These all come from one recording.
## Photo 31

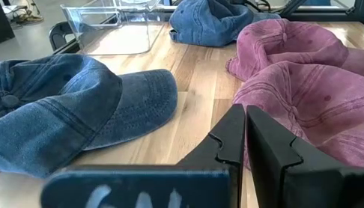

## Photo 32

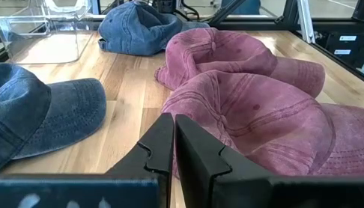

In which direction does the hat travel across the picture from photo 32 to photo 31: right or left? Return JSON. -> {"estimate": "right"}
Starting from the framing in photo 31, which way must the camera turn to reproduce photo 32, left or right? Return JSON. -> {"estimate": "right"}
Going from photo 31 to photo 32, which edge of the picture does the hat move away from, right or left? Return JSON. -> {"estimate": "right"}
